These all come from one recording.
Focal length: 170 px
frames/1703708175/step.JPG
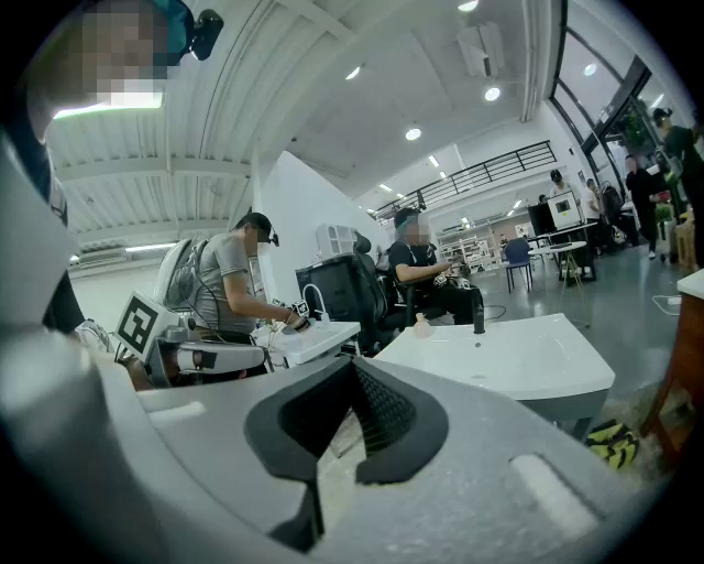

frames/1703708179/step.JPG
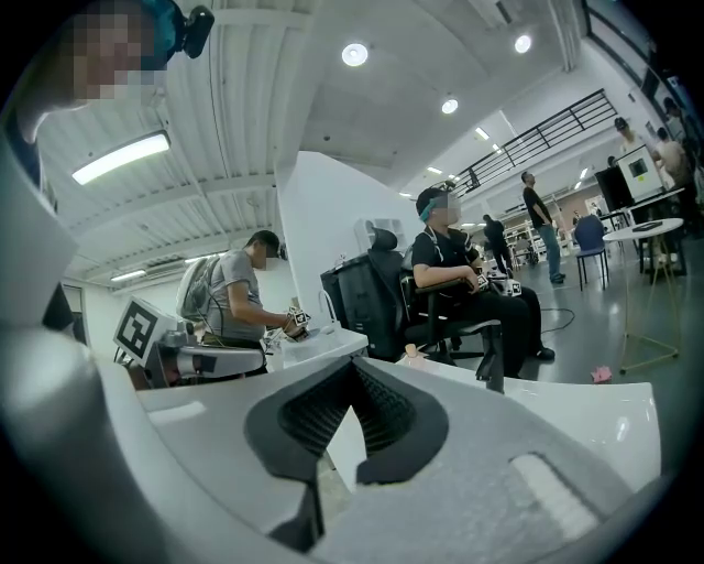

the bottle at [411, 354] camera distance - 1.5ft
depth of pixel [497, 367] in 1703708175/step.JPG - 1.1ft
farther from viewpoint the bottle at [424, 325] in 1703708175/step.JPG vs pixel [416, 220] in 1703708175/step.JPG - Pixel [416, 220] in 1703708175/step.JPG
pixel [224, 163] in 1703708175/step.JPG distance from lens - 4.9ft
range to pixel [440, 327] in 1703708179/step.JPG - 2.7ft
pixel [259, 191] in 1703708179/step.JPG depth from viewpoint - 7.2ft
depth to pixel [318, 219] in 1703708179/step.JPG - 8.1ft
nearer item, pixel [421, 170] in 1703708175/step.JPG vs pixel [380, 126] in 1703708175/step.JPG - Pixel [380, 126] in 1703708175/step.JPG
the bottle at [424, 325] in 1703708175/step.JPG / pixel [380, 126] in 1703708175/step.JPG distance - 19.5ft
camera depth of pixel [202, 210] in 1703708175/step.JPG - 7.4ft
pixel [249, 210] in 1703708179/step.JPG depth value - 8.5ft
